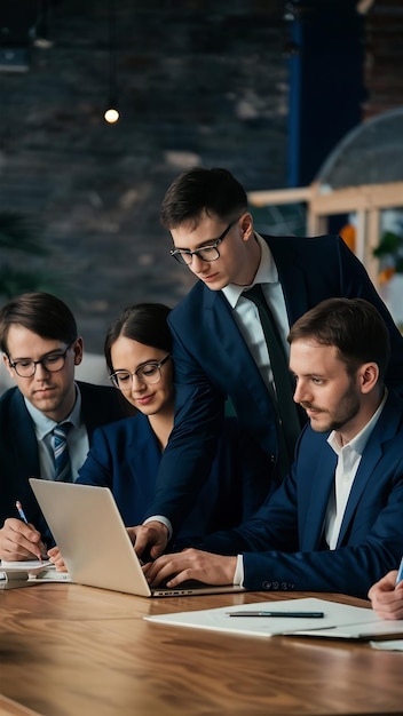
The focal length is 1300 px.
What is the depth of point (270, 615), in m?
2.262
